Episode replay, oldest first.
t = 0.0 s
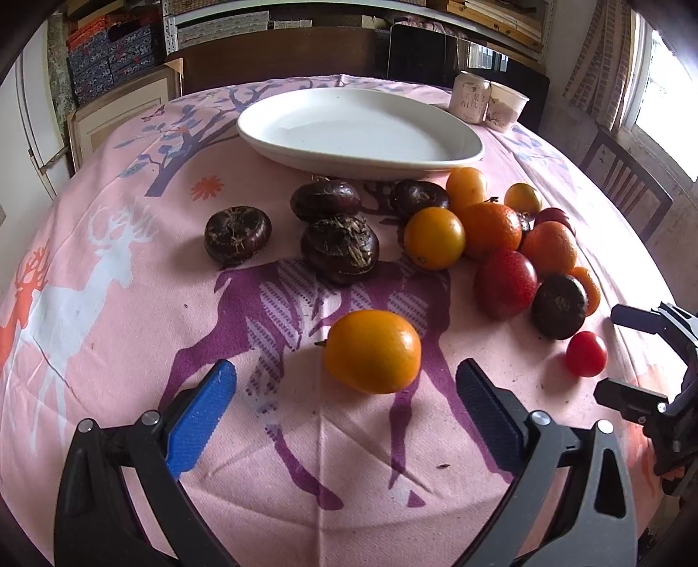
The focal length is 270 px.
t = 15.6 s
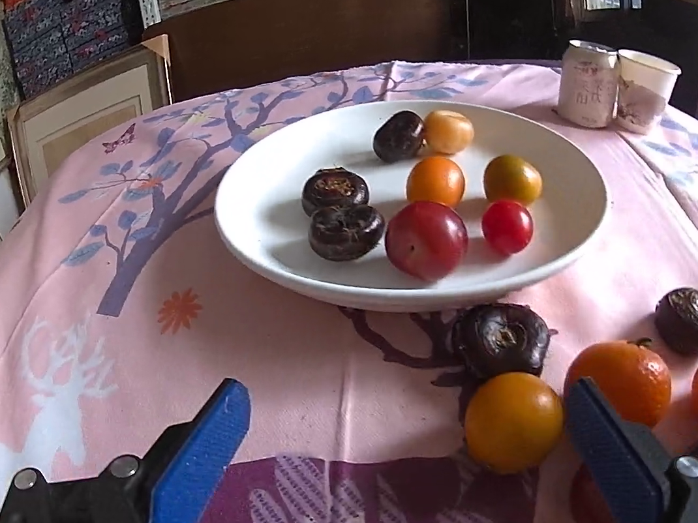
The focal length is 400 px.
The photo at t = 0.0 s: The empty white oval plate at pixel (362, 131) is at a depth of 27.0 cm.
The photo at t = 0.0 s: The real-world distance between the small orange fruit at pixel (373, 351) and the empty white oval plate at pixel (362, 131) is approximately 26.6 cm.
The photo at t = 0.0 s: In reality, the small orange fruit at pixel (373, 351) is 3.9 cm wide.
